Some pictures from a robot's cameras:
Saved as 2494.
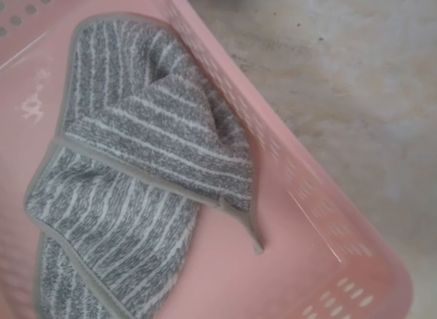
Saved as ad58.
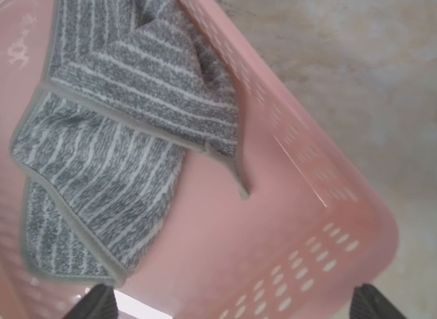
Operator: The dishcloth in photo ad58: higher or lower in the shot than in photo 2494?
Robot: Higher.
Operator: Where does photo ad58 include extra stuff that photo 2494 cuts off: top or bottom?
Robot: Bottom.
